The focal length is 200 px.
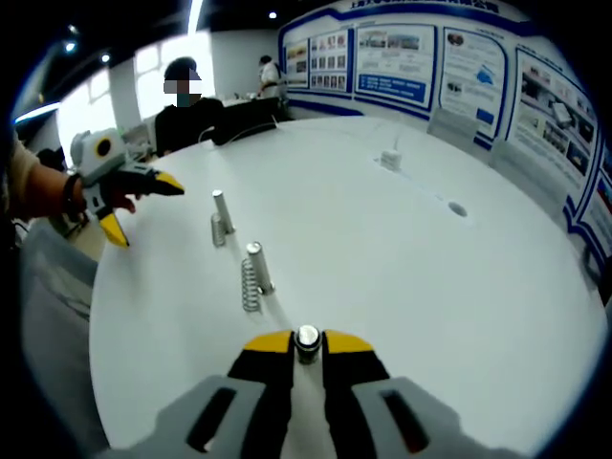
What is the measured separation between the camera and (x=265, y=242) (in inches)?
8.96

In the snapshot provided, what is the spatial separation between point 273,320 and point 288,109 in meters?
4.805

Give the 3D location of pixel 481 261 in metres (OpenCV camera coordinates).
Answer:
(0.237, 0.035, 0.200)

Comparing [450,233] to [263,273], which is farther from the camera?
[450,233]

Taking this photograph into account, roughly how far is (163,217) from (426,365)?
1.302 ft

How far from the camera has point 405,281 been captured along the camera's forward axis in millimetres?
187

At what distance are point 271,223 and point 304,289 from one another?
105mm

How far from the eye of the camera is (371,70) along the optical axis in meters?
1.783

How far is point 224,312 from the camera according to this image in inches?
6.41

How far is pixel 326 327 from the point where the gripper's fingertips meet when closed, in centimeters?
3.4

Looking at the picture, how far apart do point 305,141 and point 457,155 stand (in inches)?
22.25

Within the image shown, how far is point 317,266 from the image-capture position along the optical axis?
0.203 meters

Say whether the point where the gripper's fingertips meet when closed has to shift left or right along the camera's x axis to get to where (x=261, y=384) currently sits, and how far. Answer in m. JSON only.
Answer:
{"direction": "left", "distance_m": 0.020}

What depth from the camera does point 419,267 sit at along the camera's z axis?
0.655 feet

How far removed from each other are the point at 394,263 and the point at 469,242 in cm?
14.4

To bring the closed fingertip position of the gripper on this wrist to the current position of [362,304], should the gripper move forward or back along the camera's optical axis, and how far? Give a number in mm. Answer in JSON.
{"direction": "forward", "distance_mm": 45}

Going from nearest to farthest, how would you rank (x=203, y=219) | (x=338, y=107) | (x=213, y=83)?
(x=203, y=219)
(x=338, y=107)
(x=213, y=83)

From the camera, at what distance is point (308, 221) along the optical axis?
0.255m

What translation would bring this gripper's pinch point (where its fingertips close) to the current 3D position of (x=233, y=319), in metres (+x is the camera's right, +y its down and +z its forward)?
(-0.071, 0.012, 0.033)

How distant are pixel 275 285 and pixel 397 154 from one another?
1.115 feet

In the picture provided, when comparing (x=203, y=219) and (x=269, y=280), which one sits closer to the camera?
(x=269, y=280)

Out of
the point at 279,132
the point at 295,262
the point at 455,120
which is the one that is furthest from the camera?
the point at 455,120

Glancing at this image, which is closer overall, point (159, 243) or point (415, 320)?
point (415, 320)

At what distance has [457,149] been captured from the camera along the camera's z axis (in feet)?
2.043

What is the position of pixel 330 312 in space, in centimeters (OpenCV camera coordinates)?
(1.8, 6.6, 16.6)

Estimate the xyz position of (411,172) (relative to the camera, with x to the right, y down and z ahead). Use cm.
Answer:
(22.1, -13.8, 37.9)

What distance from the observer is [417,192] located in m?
0.318
